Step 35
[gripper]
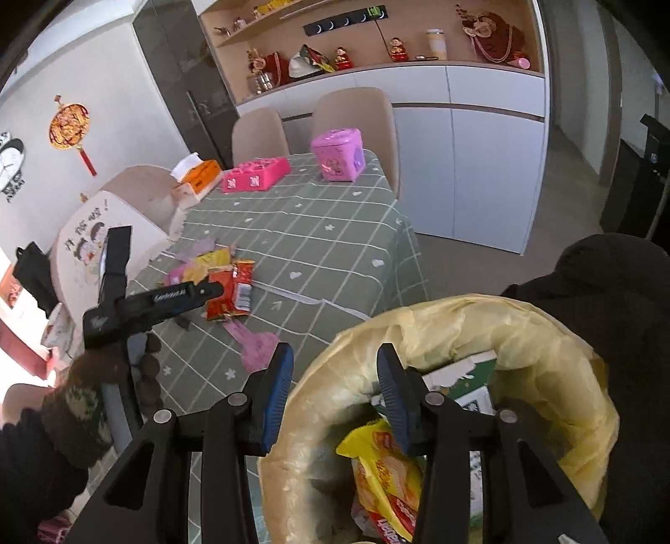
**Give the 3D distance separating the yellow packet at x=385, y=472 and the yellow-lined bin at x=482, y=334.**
approximately 10.3cm

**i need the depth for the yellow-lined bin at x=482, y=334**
approximately 13.7cm

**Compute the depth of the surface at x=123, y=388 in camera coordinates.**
approximately 15.6cm

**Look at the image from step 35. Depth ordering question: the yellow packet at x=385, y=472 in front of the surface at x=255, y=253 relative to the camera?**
yes

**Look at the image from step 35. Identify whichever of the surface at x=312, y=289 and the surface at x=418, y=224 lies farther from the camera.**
the surface at x=418, y=224

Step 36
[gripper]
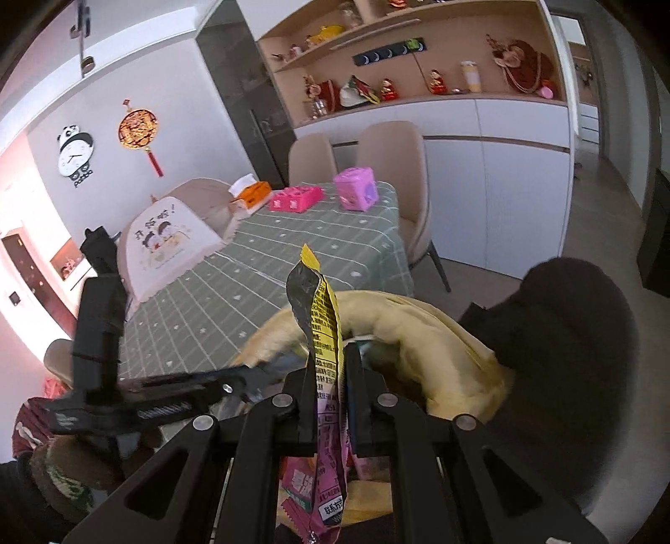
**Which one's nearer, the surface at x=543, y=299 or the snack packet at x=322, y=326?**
the snack packet at x=322, y=326

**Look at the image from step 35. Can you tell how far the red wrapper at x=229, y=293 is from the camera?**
approximately 30.6cm

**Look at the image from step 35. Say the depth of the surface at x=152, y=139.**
approximately 147.3cm

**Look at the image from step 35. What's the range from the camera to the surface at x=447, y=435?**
approximately 5.9cm

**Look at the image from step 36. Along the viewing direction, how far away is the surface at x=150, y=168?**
approximately 159.6cm

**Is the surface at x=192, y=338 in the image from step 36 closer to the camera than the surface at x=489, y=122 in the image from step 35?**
yes

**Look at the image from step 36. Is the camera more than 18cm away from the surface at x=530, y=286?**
yes

